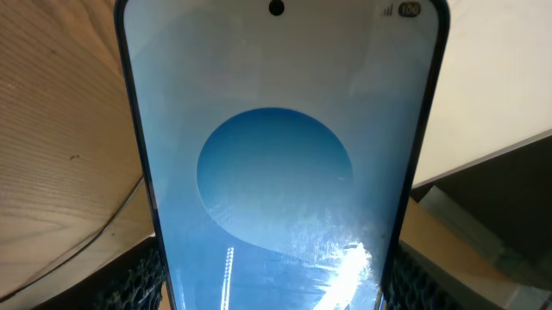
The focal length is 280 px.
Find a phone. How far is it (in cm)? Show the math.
Location: (280, 86)
Endpoints: (141, 155), (417, 155)
Apparent span = 417 − 141 = 276 px
Physical span ≈ 8.0 cm
Distance from the camera = focal length × physical span ÷ apparent span = 280 × 8.0 ÷ 276 = 8.1 cm
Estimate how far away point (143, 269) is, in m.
0.079
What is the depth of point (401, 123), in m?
0.077
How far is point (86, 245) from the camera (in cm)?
41.7
